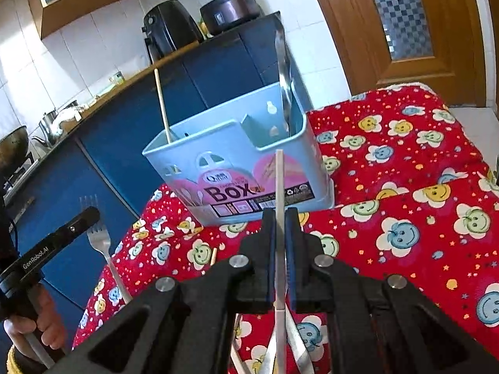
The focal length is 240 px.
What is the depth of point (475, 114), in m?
1.000
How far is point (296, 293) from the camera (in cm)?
6.8
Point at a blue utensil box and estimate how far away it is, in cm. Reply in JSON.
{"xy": [217, 164], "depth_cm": 23.1}
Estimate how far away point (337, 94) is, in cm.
147.8
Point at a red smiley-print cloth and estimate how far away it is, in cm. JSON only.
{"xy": [453, 236], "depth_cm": 15.5}
